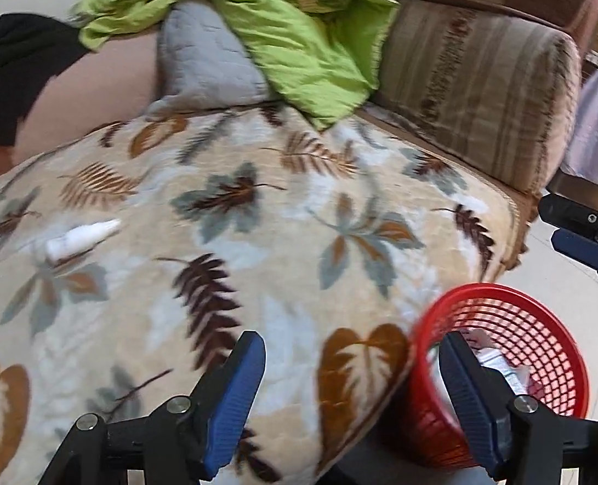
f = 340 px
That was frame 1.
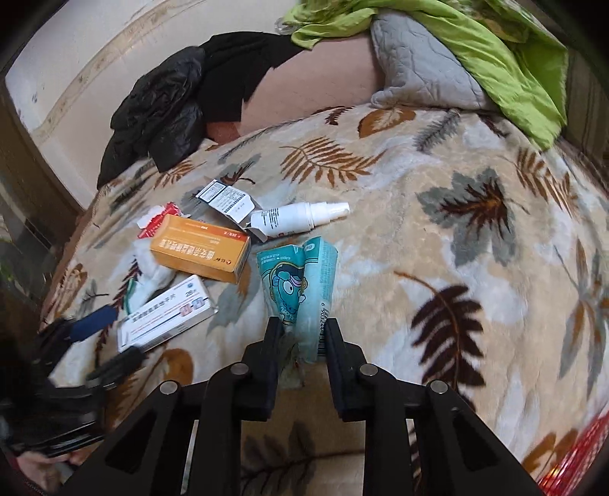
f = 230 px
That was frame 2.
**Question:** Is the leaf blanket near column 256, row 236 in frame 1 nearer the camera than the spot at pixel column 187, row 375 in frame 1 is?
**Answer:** No

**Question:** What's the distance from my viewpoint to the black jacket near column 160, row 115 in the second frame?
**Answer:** The camera is 414 mm from the black jacket near column 160, row 115 in the second frame.

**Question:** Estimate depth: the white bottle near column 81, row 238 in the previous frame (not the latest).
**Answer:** Maybe 335 mm.

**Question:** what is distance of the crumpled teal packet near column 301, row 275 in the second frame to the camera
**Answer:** Estimated at 132 mm.

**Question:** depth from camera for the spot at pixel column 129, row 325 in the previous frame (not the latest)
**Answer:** It's about 277 mm away.

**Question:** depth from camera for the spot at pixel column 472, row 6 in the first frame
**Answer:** I'd estimate 510 mm.

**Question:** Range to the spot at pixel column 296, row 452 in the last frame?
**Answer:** I'd estimate 116 mm.

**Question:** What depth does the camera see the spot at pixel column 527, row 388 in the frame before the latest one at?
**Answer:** The depth is 312 mm.

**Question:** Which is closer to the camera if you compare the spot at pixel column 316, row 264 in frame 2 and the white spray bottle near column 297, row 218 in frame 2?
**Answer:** The spot at pixel column 316, row 264 in frame 2 is closer.

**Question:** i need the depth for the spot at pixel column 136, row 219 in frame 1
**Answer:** I'd say 393 mm.

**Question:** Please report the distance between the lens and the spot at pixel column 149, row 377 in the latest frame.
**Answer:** I'd estimate 176 mm.

